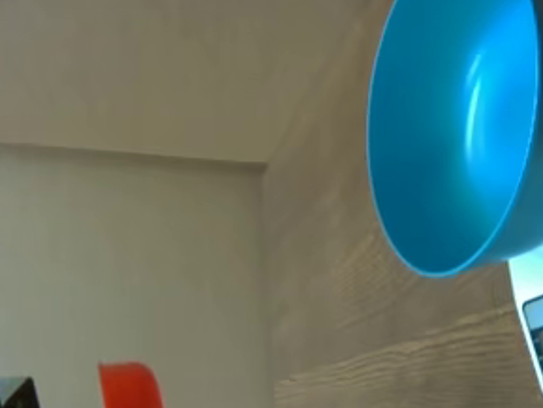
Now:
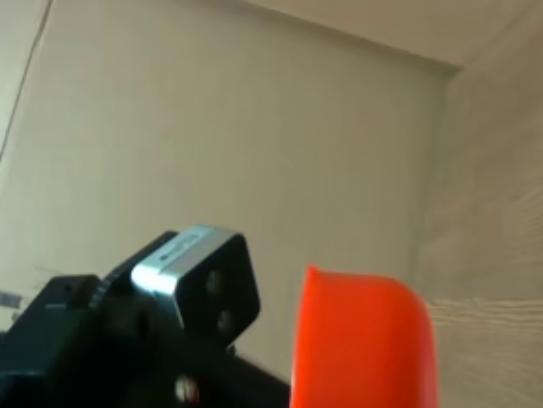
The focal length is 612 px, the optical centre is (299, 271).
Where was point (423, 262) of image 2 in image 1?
[277, 343]
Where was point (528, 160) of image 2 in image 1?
[328, 236]
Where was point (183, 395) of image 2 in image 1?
moved
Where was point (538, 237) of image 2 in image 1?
[348, 301]
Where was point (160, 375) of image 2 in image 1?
moved
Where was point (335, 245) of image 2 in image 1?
[194, 348]
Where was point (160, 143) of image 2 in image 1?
out of view
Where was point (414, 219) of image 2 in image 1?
[262, 306]
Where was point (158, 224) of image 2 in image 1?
[13, 373]
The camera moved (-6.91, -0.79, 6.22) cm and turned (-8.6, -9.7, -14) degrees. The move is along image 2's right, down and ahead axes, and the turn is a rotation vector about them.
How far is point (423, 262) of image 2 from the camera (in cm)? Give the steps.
In image 1: (277, 343)
Lens distortion: small
Without the rotation = (277, 343) rotated by (8.6, 9.7, 14) degrees = (374, 257)
Shift in x = 374 - 423 = -49 px
Pixels from centre = 374 - 299 = 75 px
Depth = (focal length × move right - pixels from centre × move ahead) / shift = (612 × (-6.91) - 75 × 6.22) / (-49) = (-4228.92 - 466.5) / (-49) = -4695.42 / (-49) = 95.8 cm
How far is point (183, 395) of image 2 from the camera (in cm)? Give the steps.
In image 1: it moved, so can't triangulate
Estimated depth ≈ 16.8 cm
